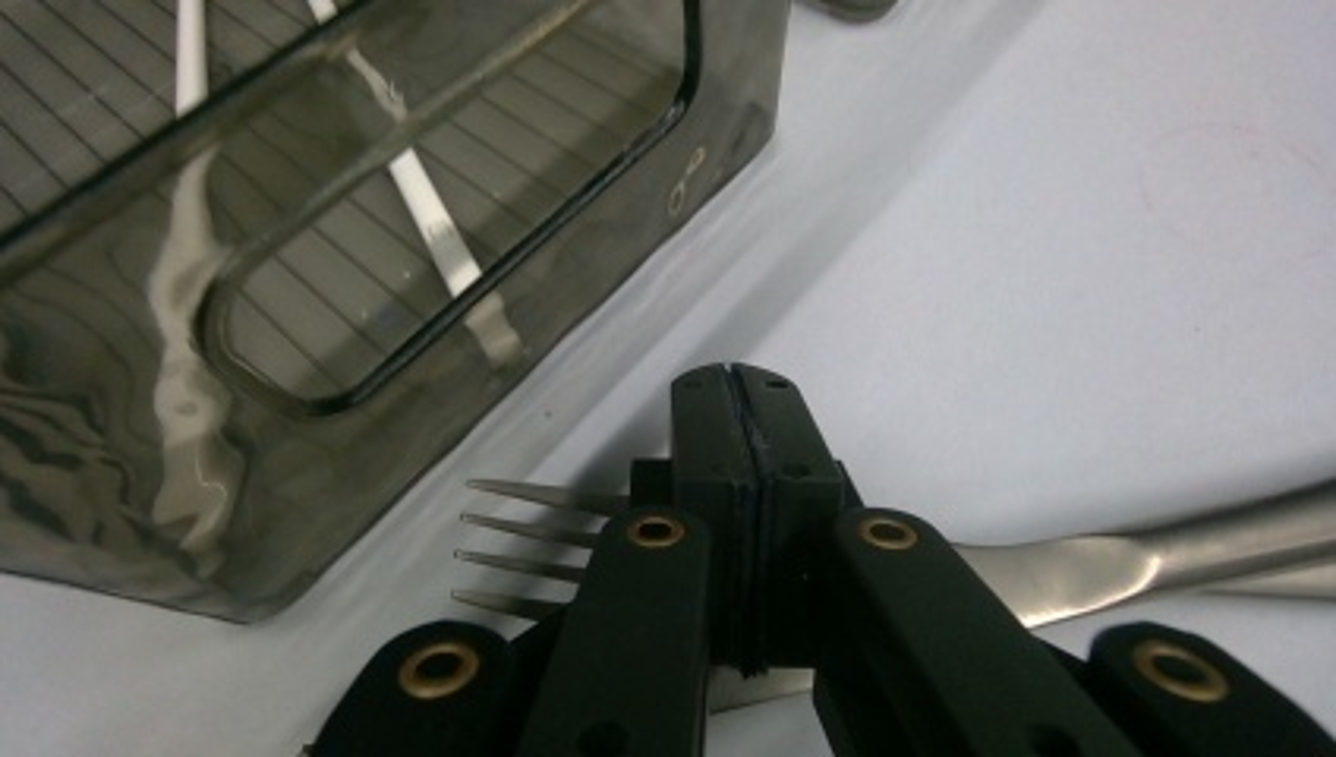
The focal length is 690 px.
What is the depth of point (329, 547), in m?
0.12
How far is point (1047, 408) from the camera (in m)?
0.13
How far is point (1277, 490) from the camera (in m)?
0.12
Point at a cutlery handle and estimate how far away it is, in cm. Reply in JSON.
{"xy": [1274, 534], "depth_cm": 10.9}
